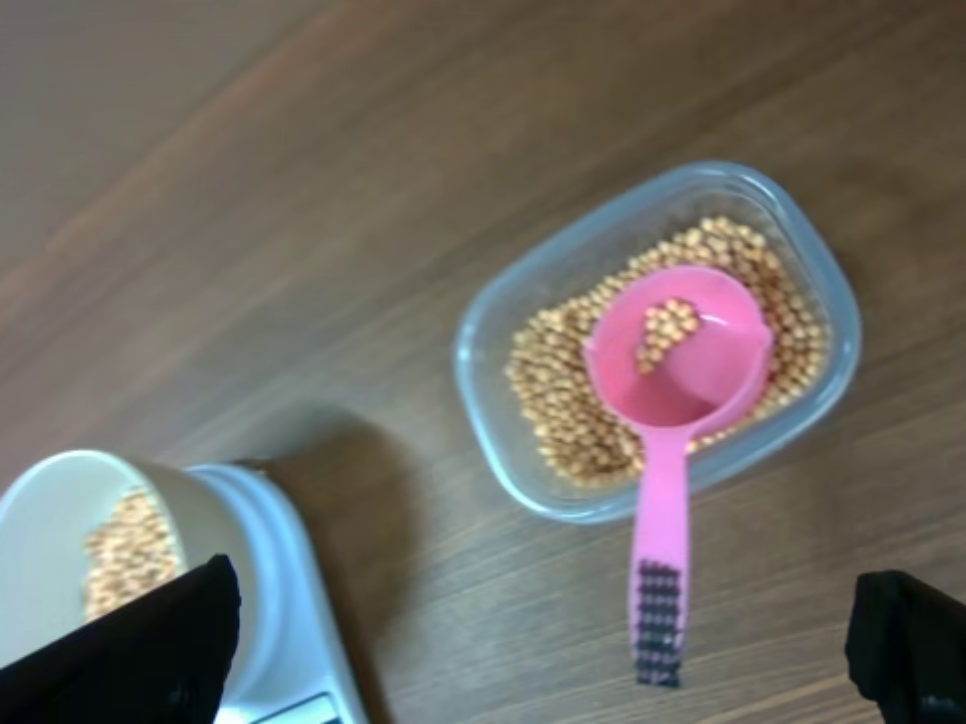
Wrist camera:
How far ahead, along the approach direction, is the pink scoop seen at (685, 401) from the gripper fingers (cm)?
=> 18.2 cm
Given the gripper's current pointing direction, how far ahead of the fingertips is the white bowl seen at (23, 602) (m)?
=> 0.208 m
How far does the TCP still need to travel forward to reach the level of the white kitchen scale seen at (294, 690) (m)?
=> 0.184 m
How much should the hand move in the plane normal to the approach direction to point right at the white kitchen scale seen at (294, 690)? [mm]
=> 149 mm left, 251 mm down
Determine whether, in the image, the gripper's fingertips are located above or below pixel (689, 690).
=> above
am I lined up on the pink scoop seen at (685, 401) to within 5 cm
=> no
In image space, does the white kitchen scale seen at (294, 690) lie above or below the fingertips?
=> below
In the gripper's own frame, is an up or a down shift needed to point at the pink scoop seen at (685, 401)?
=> down
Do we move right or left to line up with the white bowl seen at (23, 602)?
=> left
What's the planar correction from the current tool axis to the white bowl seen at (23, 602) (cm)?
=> 30.9 cm left, 21.2 cm down
